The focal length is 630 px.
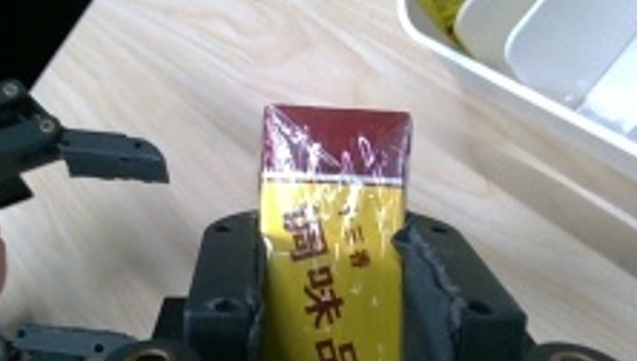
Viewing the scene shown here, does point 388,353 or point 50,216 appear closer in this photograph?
point 388,353

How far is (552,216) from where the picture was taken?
23.6 centimetres

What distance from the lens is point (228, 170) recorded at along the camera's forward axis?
1.079ft

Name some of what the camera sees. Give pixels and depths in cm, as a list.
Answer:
- packet (334, 302): 9.8 cm

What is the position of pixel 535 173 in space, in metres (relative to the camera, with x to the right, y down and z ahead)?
(0.082, -0.002, 0.246)

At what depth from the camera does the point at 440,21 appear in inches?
8.52

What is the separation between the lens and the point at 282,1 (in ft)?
1.167

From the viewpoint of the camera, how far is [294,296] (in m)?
0.097

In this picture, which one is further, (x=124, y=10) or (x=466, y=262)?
(x=124, y=10)

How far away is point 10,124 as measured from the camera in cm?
23.6

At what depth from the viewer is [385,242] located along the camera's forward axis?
0.102 m

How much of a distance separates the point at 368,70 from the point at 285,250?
0.217m

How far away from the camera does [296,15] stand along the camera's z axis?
1.132 feet

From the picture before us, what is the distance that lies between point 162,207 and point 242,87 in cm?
8.1

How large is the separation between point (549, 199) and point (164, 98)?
234 mm

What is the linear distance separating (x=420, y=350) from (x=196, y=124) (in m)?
0.285

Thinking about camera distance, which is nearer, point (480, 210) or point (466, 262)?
point (466, 262)

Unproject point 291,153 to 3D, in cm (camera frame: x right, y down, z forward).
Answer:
(-0.5, -0.5, 10.6)
